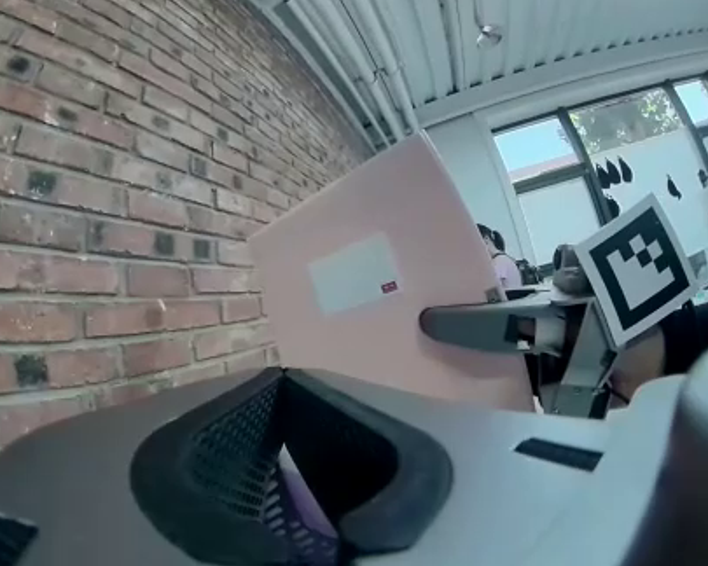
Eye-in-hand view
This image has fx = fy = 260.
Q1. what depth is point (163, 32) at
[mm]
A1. Approximately 326 mm.

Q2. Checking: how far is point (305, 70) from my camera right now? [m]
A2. Looks like 1.142 m.

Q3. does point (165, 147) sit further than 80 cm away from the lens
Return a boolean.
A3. false

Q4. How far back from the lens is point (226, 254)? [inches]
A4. Depth: 19.2 in.

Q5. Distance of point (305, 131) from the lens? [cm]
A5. 96.7 cm from the camera.

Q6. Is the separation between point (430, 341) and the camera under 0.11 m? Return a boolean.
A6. false

